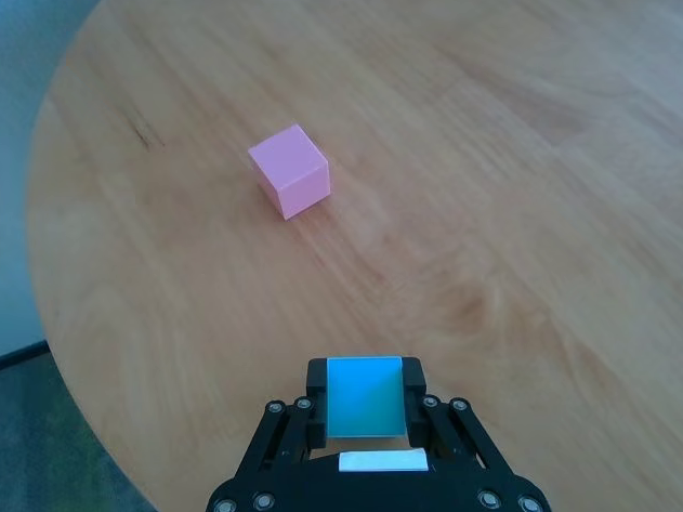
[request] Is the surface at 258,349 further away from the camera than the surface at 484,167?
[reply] No.
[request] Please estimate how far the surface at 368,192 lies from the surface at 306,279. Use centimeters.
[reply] Around 6.2 centimetres.
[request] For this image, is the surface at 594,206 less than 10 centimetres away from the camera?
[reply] No.
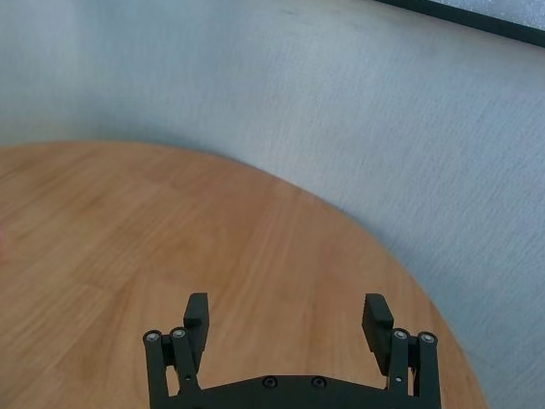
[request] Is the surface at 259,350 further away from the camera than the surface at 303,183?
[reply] No.
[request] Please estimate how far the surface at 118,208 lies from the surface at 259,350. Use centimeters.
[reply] Around 21.4 centimetres.
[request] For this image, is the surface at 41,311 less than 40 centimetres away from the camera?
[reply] Yes.
